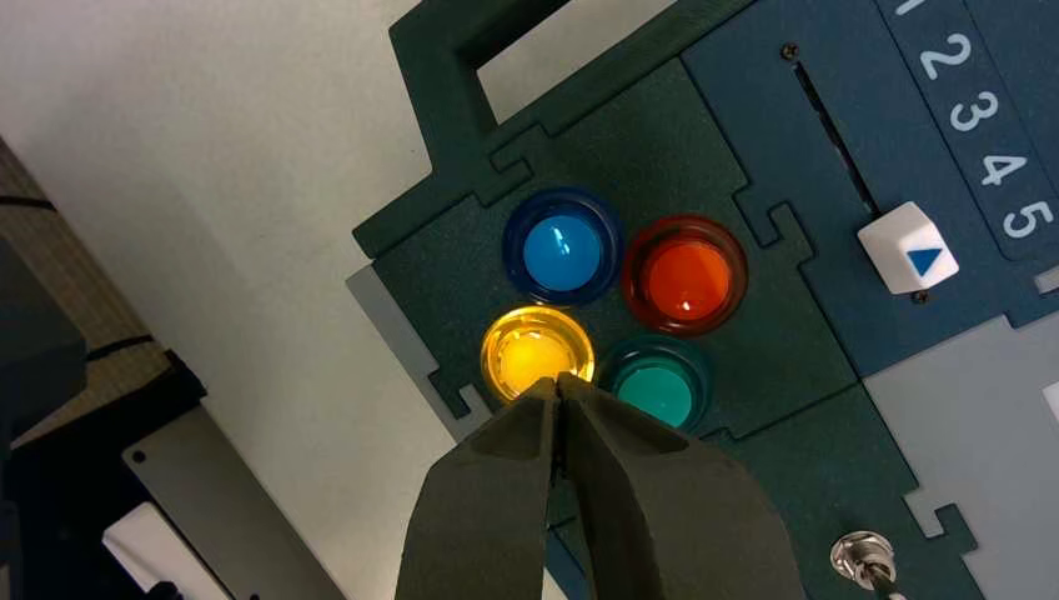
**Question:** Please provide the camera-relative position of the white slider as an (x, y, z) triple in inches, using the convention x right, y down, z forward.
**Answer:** (3.5, -0.5, 4.7)

